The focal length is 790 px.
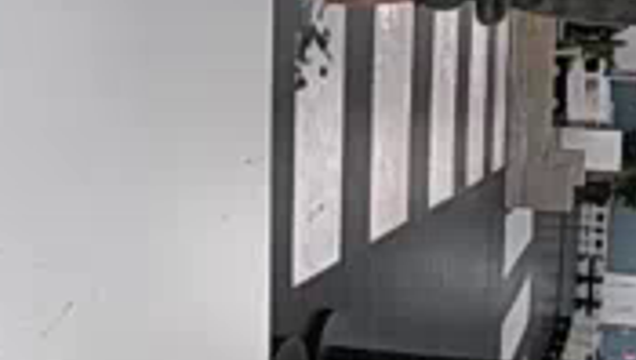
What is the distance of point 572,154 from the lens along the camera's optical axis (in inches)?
308.66

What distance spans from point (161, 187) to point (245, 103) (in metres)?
0.11

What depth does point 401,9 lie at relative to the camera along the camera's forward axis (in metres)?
3.39

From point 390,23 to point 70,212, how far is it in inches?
118.07

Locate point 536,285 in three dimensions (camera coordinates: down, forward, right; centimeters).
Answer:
(124.2, 903.2, 256.8)

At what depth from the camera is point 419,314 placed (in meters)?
4.05

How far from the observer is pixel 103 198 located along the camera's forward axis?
421mm

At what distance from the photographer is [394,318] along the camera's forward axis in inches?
142.70

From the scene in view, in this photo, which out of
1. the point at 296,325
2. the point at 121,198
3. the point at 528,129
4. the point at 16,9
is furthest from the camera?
the point at 528,129

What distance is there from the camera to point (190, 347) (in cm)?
50.6

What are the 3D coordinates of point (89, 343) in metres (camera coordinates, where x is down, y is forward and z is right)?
(0.080, 0.417, -0.109)

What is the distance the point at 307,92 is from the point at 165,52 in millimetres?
2088

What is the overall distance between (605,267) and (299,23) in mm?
11156

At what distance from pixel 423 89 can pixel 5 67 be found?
354.0cm

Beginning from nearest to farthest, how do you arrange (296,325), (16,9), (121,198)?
(16,9) < (121,198) < (296,325)

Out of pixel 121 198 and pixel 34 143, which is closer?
pixel 34 143

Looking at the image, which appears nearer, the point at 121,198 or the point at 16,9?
the point at 16,9

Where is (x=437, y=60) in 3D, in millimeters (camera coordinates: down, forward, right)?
(-622, 4028, 627)

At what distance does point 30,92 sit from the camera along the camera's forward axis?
369 mm

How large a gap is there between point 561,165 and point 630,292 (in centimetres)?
658.1

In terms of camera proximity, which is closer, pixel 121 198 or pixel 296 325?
pixel 121 198

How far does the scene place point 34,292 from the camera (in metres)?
0.38

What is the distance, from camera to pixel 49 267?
388 millimetres
